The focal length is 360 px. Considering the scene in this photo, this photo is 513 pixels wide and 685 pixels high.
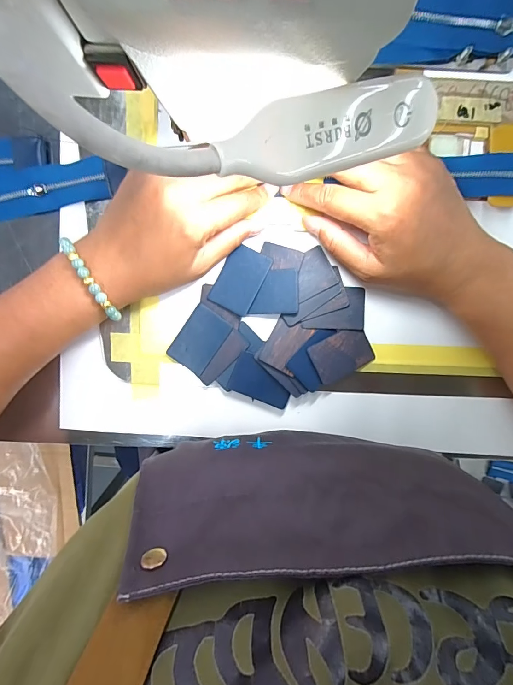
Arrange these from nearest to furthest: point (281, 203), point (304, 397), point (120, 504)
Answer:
point (120, 504)
point (281, 203)
point (304, 397)

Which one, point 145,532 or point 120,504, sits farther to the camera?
point 120,504

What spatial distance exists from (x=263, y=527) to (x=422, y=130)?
20.1 centimetres

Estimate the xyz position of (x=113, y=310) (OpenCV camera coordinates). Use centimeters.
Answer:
(-10.3, -2.3, 25.5)

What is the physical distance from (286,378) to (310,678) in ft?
0.606

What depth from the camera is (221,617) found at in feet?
0.525

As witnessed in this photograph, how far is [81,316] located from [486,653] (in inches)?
11.01

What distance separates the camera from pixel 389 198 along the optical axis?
228mm

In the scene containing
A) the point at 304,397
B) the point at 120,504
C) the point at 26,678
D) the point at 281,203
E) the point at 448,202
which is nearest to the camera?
the point at 26,678

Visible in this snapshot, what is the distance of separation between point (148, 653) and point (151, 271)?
0.201 m

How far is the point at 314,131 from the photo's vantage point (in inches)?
5.19

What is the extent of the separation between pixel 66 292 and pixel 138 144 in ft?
0.544

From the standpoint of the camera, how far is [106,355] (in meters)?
0.296

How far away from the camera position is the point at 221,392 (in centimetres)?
30.4

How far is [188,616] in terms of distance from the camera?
161mm

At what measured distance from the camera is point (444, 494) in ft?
0.640

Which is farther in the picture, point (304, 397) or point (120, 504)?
point (304, 397)

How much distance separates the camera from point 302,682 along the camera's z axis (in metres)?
0.133

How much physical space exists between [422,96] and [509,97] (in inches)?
7.71

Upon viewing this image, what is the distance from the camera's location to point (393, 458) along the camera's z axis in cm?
22.4

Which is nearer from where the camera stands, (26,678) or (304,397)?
(26,678)

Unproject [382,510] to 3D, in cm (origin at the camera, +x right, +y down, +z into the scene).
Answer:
(6.6, 8.8, 18.8)

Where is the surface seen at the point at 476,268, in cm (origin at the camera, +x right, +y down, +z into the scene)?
(15.3, -5.2, 24.7)
